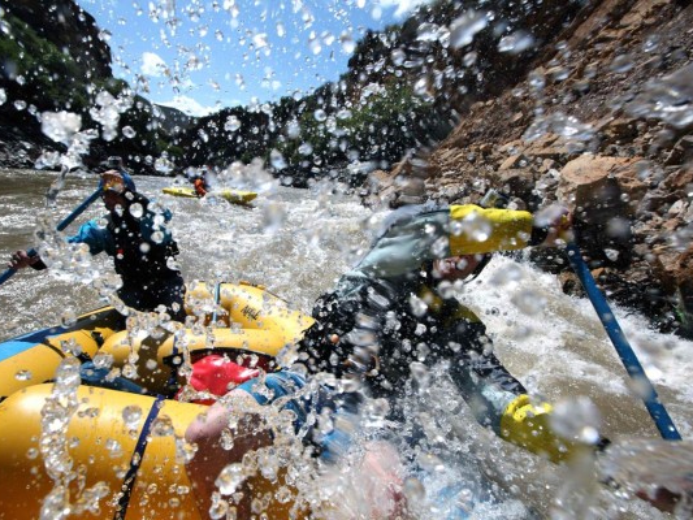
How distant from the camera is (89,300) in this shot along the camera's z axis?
4.62 metres

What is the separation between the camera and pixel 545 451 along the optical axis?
7.10ft

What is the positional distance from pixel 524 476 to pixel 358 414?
1136 millimetres

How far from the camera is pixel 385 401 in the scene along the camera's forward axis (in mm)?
2618

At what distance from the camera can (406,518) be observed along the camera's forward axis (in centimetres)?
205

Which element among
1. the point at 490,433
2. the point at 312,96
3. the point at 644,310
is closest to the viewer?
the point at 490,433

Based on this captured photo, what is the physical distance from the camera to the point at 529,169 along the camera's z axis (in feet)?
22.9

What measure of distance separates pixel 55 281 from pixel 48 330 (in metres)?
2.47

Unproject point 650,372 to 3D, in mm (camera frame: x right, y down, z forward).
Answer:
(2607, 965, 3664)

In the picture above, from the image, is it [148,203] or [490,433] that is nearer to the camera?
[490,433]

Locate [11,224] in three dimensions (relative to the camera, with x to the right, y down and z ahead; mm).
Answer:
(-5944, -634, 7208)

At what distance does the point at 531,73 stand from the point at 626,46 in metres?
7.37

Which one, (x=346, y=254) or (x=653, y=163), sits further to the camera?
(x=346, y=254)

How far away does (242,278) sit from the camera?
5.72 m

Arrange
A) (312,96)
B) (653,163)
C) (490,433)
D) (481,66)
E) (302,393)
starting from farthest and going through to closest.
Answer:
(312,96)
(481,66)
(653,163)
(490,433)
(302,393)

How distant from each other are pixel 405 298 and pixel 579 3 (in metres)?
18.6

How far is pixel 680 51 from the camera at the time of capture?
7.31 meters

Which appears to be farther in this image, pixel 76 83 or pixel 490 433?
pixel 76 83

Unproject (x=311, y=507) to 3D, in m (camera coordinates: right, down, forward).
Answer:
(-0.16, 1.09, 1.83)

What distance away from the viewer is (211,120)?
237 ft

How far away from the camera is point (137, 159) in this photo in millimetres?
38569

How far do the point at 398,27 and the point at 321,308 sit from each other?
43881 millimetres

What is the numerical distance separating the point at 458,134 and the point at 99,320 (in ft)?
49.2
